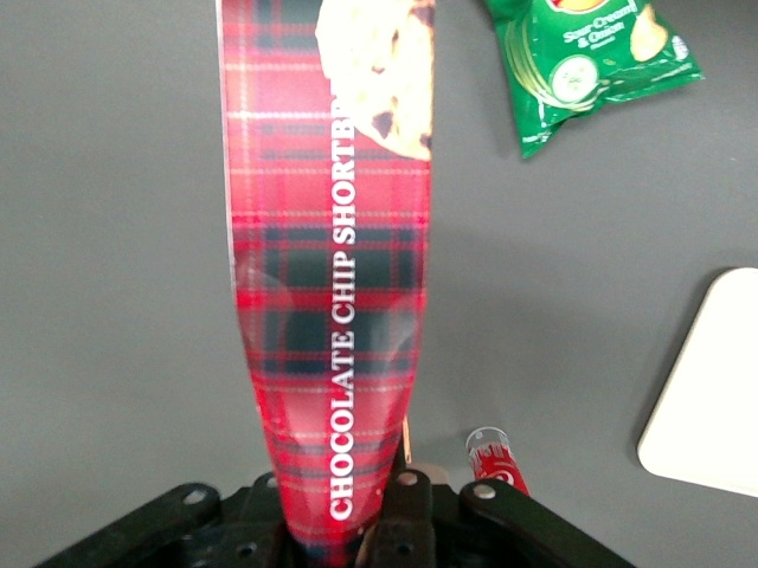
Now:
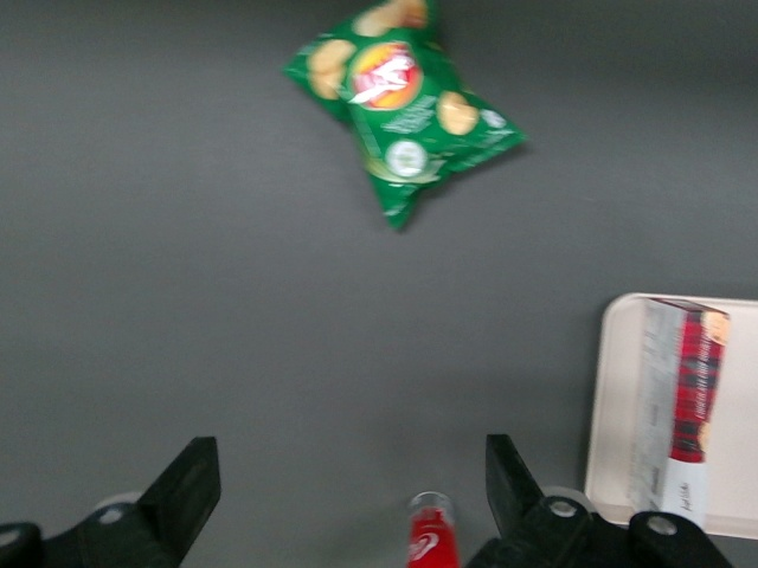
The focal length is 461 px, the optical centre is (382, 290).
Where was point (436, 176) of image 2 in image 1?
[590, 105]
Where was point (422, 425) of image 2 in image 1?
[499, 365]
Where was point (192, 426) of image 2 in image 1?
hidden
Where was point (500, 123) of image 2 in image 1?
[682, 53]
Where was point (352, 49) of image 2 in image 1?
out of view
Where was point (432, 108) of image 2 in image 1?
[623, 20]
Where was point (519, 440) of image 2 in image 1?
[590, 391]
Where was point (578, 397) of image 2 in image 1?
[658, 358]
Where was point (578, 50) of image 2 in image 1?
out of view
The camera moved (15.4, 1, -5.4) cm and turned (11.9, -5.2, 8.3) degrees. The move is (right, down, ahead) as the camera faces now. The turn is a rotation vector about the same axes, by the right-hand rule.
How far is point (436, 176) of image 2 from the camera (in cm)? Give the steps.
Match in image 1: (590, 105)
Lens distortion: small
Corrected for the turn = (590, 105) rotated by (-11.9, 5.2, -8.3) degrees = (605, 174)
Disparity in x = 605 − 436 = 169 px
Pixels from centre = 605 − 382 = 223 px
Depth = (focal length × move right − pixels from centre × move ahead) / disparity = (461 × 15.4 − 223 × (-5.4)) / 169 = (7099.4 − (-1204.2)) / 169 = 8303.6 / 169 = 49.1 cm
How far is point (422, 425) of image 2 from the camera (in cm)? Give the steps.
Match in image 1: (499, 365)
Lens distortion: small
Corrected for the turn = (499, 365) rotated by (-11.9, 5.2, -8.3) degrees = (570, 449)
Disparity in x = 570 − 422 = 148 px
Pixels from centre = 570 − 382 = 188 px
Depth = (focal length × move right − pixels from centre × move ahead) / disparity = (461 × 15.4 − 188 × (-5.4)) / 148 = (7099.4 − (-1015.2)) / 148 = 8114.6 / 148 = 54.8 cm
